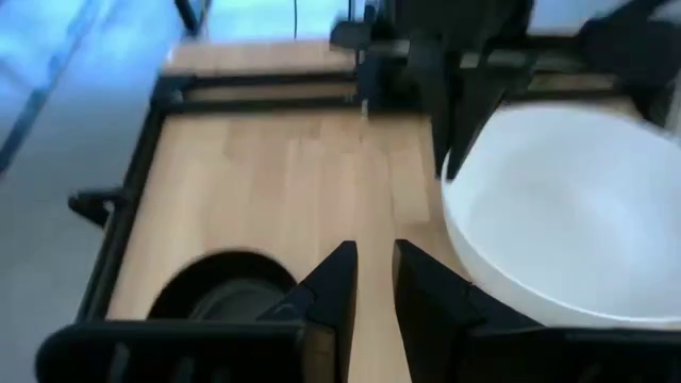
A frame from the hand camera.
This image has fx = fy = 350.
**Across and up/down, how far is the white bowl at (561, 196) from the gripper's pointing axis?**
19.3 cm to the right; 5.5 cm down

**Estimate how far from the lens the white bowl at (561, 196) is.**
approx. 32.1 cm

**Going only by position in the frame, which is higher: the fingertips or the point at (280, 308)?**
the fingertips

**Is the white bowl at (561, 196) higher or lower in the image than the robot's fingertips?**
higher

